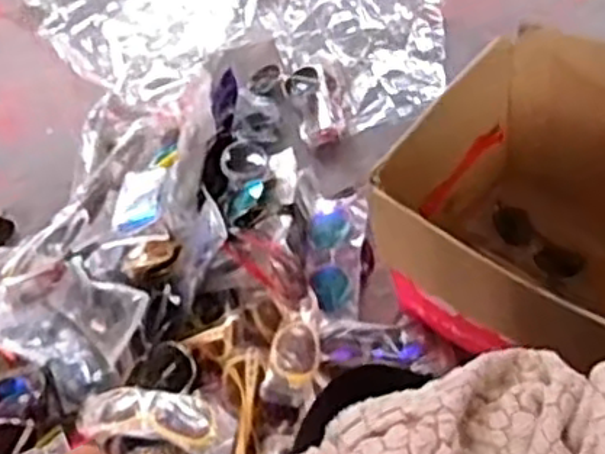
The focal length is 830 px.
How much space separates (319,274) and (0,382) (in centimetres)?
39.5

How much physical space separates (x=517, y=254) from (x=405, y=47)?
16.96 inches

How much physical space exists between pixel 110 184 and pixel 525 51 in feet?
1.985

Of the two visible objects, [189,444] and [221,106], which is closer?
[189,444]

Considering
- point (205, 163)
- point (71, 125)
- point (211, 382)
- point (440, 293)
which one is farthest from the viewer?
point (71, 125)

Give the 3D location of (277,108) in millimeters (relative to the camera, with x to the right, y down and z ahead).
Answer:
(-35, -184, 1269)

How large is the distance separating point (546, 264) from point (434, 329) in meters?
0.168

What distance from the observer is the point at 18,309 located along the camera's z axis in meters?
1.099

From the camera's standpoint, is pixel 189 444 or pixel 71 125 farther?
pixel 71 125

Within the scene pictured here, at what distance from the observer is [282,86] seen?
1.286 metres

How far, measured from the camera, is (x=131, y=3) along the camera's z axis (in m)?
1.457

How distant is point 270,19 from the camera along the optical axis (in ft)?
4.611

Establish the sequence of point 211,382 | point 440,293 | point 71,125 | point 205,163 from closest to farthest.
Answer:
1. point 440,293
2. point 211,382
3. point 205,163
4. point 71,125

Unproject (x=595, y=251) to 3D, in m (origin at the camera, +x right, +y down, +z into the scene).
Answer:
(0.399, 0.034, 1.093)

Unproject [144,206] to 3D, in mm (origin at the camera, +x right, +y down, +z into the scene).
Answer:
(-197, -29, 1082)

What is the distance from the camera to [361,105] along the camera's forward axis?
1.253m

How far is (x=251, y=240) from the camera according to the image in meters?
1.044

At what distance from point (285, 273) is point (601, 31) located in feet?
2.270

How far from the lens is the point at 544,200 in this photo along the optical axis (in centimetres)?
111.2

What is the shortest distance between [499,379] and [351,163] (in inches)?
32.70

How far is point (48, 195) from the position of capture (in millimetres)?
1264

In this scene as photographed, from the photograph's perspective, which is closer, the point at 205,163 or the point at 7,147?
the point at 205,163

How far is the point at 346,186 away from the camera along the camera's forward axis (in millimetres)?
1176
